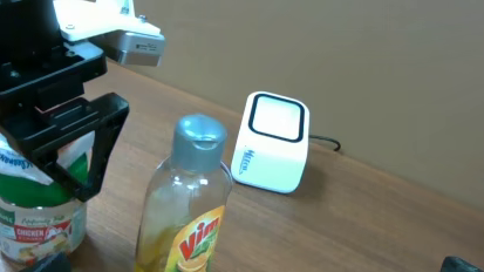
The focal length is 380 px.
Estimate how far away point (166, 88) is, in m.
0.72
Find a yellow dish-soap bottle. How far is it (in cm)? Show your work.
Pixel: (191, 181)
Edges: (142, 218), (217, 236)
Apparent size = √((217 − 142)² + (236 − 218)²) = 77 px
True size ≈ 4.9 cm
Depth = focal length × true size ÷ apparent size = 380 × 4.9 ÷ 77 = 24.2 cm
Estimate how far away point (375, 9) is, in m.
0.55
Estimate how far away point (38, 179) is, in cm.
26.7
